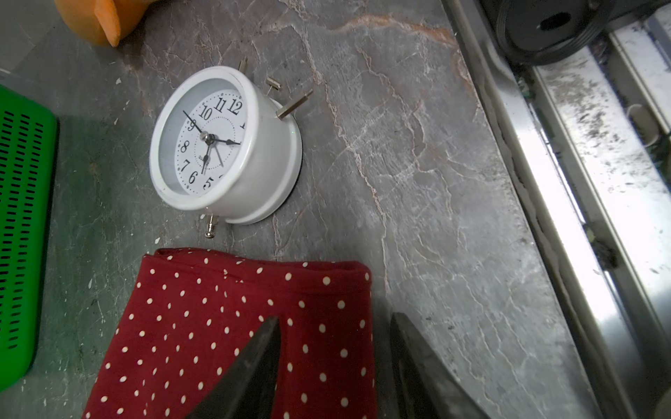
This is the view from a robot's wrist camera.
the white alarm clock_width:
9.4 centimeters
depth of the white alarm clock:
13.9 centimeters
